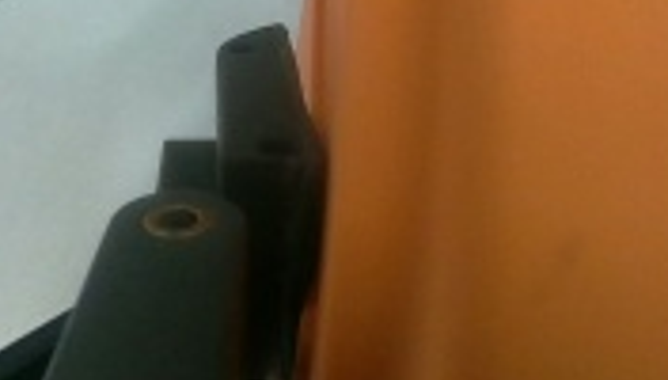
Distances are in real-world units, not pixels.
1. Estimate the distance that separates the point at <168, 279> and the point at <104, 81>. Answer in a sentence.
The point at <168, 279> and the point at <104, 81> sit about 18.6 cm from each other.
2. Estimate the distance that separates the point at <552, 199> and the point at <237, 229>. Answer in a sentence.
The point at <552, 199> and the point at <237, 229> sit about 3.5 cm from each other.
3. Estimate the distance that separates the point at <58, 283> and the point at <438, 229>. Answer in a sentence.
The point at <58, 283> and the point at <438, 229> sit about 17.2 cm from each other.
